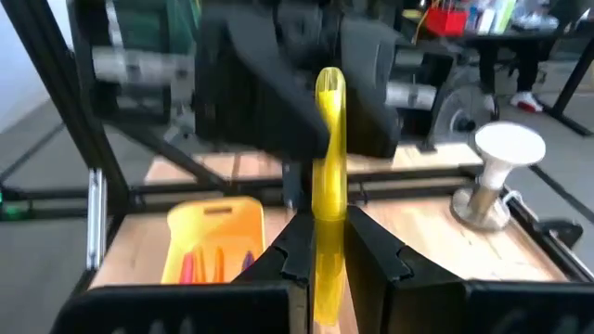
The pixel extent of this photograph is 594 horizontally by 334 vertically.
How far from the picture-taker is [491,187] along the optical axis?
0.510 metres

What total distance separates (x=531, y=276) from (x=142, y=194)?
27.08 inches

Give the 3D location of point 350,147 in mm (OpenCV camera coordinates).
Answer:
(17, -7, 106)

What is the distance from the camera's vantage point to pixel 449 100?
1820 mm

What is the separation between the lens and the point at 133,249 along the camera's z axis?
1.645 feet

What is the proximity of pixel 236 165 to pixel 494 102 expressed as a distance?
79.73 inches

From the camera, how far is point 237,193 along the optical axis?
0.557 meters

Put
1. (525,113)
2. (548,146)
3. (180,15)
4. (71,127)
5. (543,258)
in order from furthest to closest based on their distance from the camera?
(525,113)
(548,146)
(543,258)
(71,127)
(180,15)

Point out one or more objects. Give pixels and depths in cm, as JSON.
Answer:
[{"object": "yellow marker", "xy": [327, 176], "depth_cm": 9.4}]

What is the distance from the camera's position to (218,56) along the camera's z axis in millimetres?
122

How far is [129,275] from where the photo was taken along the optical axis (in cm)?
46.1

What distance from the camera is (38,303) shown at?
0.424 metres

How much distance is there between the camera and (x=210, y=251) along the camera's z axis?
19.32 inches

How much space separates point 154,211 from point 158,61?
500mm

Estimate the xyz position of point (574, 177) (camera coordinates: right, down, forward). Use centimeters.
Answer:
(187.1, 7.5, 205.2)

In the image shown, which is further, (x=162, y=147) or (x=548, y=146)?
(x=548, y=146)

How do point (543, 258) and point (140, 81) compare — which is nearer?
point (140, 81)

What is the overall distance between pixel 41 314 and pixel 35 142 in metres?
2.712
